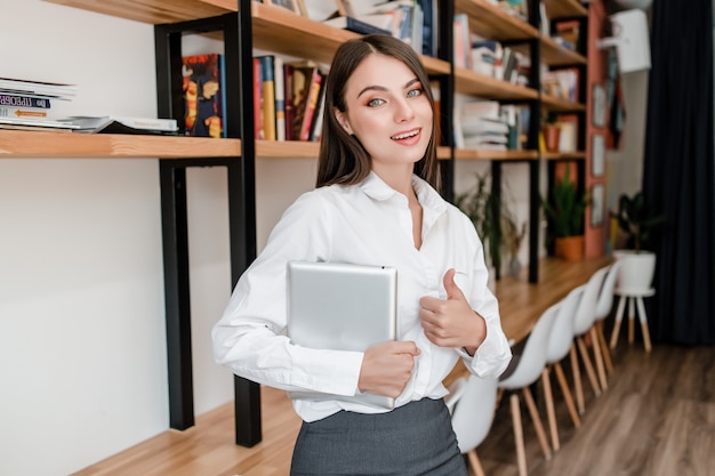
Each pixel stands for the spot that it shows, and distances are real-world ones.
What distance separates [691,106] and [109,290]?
4.63m

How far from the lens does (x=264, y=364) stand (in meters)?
1.12

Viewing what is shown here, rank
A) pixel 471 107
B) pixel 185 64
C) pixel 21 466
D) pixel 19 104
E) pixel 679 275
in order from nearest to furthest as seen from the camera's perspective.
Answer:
1. pixel 19 104
2. pixel 21 466
3. pixel 185 64
4. pixel 471 107
5. pixel 679 275

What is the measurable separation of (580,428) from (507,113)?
68.0 inches

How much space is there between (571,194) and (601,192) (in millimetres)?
809

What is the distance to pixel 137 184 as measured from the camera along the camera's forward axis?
6.12 feet

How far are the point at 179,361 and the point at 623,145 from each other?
17.7 ft

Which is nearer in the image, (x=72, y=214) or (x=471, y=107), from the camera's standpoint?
(x=72, y=214)

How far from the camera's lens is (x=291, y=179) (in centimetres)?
253

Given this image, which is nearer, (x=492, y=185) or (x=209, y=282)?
(x=209, y=282)

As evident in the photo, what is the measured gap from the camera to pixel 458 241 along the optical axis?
4.50 feet

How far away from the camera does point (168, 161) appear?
6.23ft

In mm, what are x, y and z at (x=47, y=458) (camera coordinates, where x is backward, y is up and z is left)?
(-1647, -529, 744)

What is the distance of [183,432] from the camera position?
77.6 inches

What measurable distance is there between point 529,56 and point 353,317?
371 centimetres

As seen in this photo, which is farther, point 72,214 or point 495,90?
point 495,90

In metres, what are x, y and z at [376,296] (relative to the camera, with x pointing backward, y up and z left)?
(-1.12, -0.10, -0.03)

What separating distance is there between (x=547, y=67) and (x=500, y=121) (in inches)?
76.9

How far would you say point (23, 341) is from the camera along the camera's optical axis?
62.0 inches

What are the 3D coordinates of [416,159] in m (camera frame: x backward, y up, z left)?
(-1.29, 0.15, -0.11)

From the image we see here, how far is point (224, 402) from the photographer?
7.26 feet

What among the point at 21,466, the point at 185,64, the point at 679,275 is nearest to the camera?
the point at 21,466

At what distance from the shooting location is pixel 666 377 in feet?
14.3
